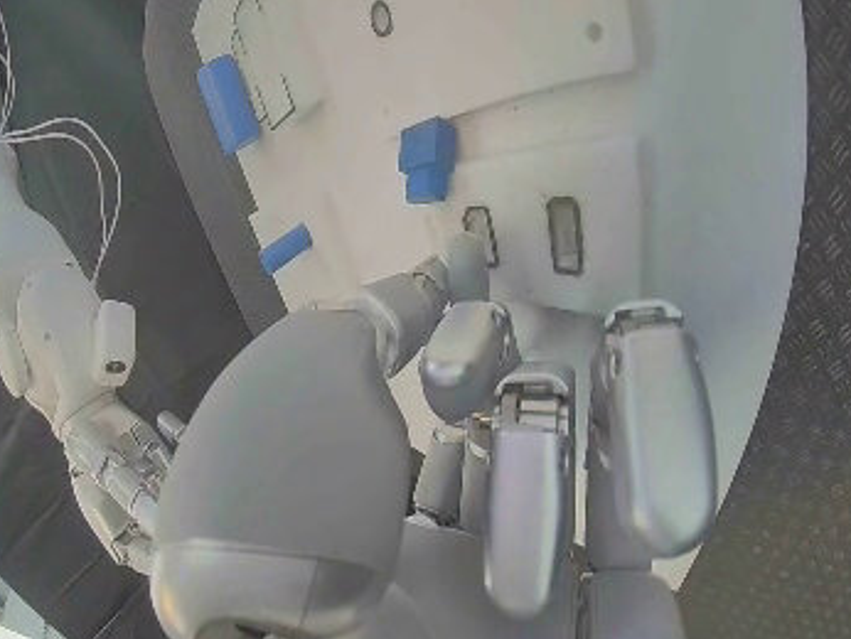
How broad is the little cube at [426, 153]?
roughly 2.3 centimetres
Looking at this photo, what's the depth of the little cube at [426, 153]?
Close to 12.4 centimetres.
